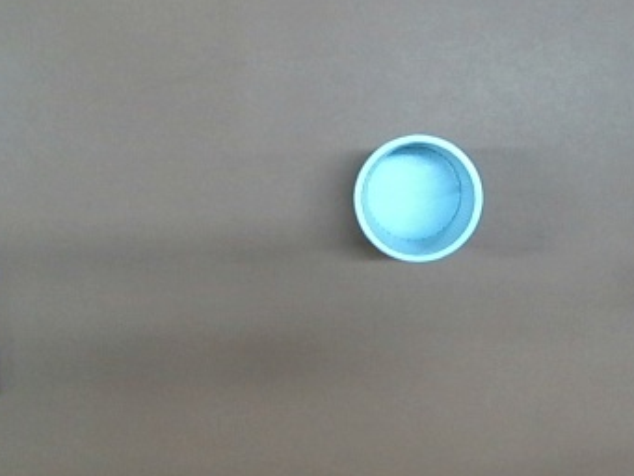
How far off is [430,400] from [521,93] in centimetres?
27.1

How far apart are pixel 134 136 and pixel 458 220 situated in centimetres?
27.6

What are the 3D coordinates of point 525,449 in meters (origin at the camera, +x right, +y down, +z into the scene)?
(0.182, 0.184, 0.615)

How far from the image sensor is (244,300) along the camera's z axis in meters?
0.620

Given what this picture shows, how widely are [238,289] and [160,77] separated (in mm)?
188

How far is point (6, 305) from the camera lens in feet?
2.099

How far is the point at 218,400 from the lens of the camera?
63.4 cm

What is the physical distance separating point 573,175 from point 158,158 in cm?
34.5

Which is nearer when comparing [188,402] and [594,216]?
[594,216]

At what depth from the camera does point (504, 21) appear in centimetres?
57.3

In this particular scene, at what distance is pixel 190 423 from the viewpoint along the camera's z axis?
639 mm

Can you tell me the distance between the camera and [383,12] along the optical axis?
22.86 inches

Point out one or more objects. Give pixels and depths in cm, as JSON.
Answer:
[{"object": "blue cup", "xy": [419, 198], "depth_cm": 58.6}]

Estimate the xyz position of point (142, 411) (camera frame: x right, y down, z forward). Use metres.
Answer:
(-0.152, 0.152, 0.641)

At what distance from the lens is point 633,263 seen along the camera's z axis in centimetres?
58.7

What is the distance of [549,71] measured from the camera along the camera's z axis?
57.4cm

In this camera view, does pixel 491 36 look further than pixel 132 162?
No
